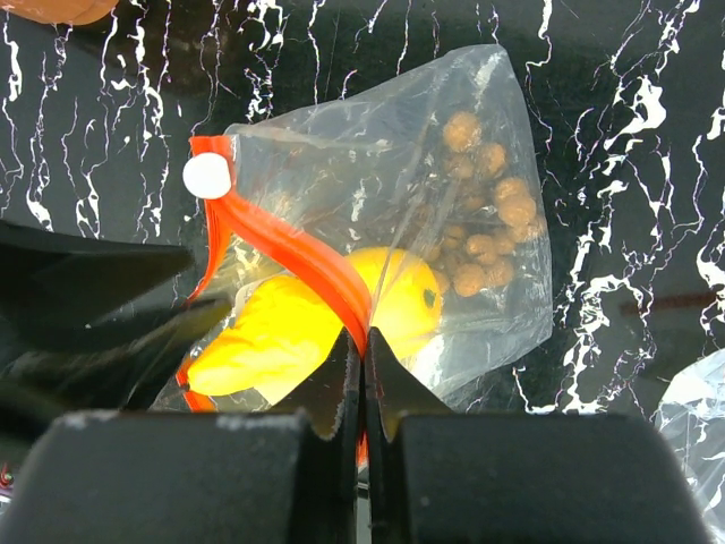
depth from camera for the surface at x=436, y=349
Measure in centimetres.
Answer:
Around 37.6 centimetres.
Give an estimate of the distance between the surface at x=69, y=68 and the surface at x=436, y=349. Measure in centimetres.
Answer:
Around 41.8 centimetres.
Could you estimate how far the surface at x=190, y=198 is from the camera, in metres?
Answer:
Around 0.406 metres.
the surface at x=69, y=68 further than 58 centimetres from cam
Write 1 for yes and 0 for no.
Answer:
0
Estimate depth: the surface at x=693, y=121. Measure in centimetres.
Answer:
Around 33.4 centimetres.
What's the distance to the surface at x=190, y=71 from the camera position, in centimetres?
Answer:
Around 38.6 centimetres.
